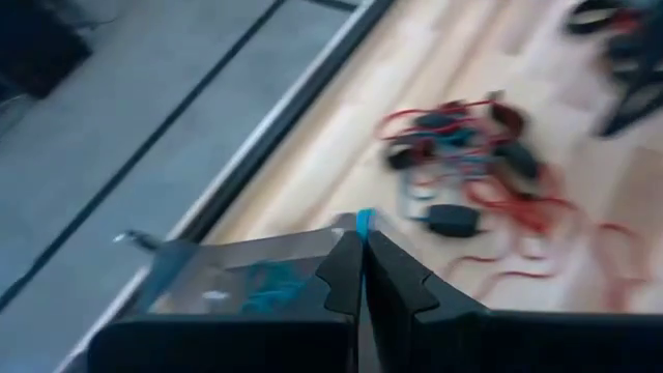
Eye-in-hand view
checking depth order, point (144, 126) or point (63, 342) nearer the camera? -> point (63, 342)
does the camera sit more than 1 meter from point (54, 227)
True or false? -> true
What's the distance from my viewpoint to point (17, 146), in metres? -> 1.99
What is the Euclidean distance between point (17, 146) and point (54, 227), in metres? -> 0.76
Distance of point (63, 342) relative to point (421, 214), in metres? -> 1.70
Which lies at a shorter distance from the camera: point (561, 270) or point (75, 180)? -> point (561, 270)
